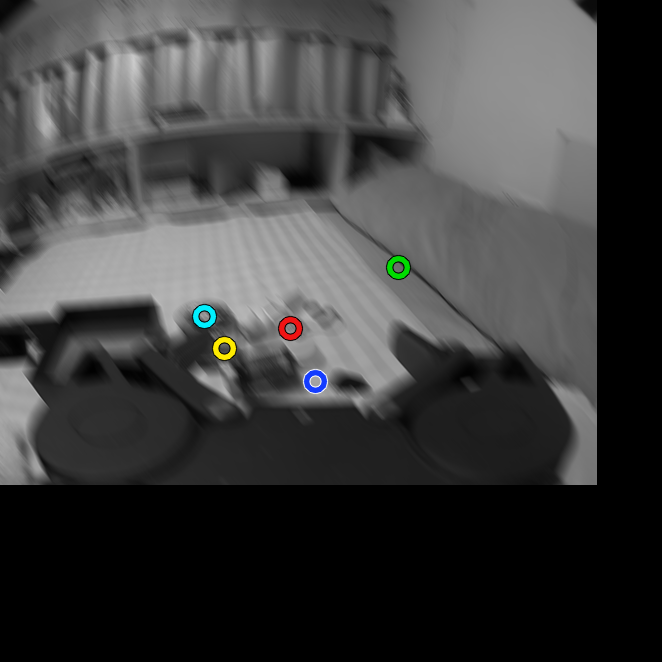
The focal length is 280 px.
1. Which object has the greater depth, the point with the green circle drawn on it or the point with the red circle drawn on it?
The point with the green circle drawn on it is more distant.
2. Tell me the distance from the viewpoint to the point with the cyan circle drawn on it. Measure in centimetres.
About 44.7 cm.
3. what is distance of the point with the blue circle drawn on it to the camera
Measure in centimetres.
The camera is 35.9 cm from the point with the blue circle drawn on it.
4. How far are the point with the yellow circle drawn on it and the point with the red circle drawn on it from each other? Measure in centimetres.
About 12.3 cm, straight-line.
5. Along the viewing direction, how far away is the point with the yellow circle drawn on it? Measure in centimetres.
39.1 cm, roughly.
